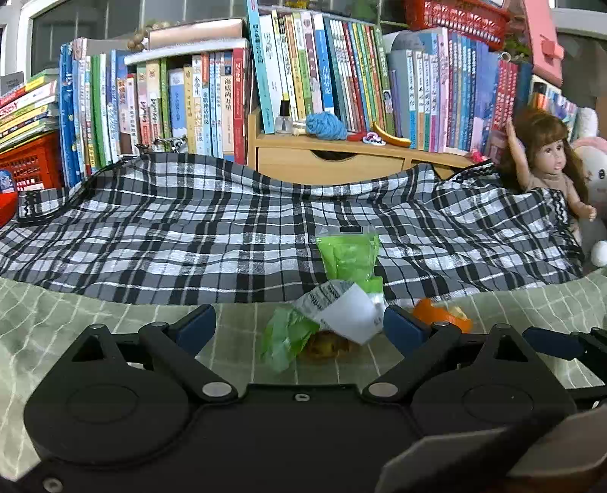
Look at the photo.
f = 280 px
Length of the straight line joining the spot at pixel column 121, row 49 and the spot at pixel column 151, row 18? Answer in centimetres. 27.9cm
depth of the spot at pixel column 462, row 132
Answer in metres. 0.439m
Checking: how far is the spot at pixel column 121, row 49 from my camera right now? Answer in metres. 0.330m
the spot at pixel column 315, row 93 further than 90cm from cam No
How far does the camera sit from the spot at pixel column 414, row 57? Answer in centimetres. 35.0cm
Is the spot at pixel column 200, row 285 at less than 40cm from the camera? Yes
